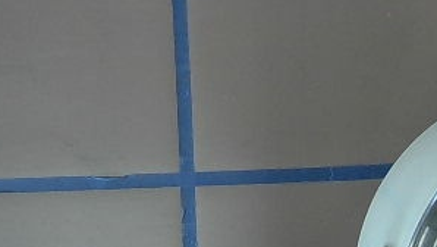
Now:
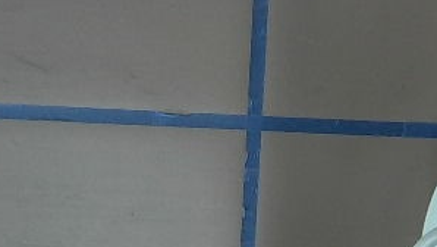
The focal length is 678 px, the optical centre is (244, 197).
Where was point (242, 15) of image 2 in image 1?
[167, 79]
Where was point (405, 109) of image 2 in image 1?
[330, 154]
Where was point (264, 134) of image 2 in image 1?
[198, 189]
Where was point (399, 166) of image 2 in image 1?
[330, 209]
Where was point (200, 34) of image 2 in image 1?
[128, 100]
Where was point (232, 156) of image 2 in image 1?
[169, 213]
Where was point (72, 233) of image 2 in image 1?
out of view
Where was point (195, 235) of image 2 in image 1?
out of view
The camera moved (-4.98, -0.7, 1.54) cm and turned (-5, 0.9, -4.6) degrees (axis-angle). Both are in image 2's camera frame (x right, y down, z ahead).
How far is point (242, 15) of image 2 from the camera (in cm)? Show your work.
Match in image 1: (167, 79)
Lens distortion: small
Without the rotation = (167, 79) rotated by (5, -0.9, 4.6) degrees = (167, 10)
Parallax in x = 167 - 242 = -75 px
Pixels from centre = 167 - 244 = -77 px
Depth = (focal length * move right - pixels from centre * move ahead) / parallax = (678 * (-4.98) - (-77) * 1.54) / (-75) = (-3376.44 - (-118.58)) / (-75) = -3257.86 / (-75) = 43.4 cm
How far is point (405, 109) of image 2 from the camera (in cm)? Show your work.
Match in image 1: (330, 154)
Lens distortion: small
Without the rotation = (330, 154) rotated by (5, -0.9, 4.6) degrees = (326, 101)
Parallax in x = 326 - 405 = -79 px
Pixels from centre = 326 - 244 = 82 px
Depth = (focal length * move right - pixels from centre * move ahead) / parallax = (678 * (-4.98) - 82 * 1.54) / (-79) = (-3376.44 - 126.28) / (-79) = -3502.72 / (-79) = 44.3 cm
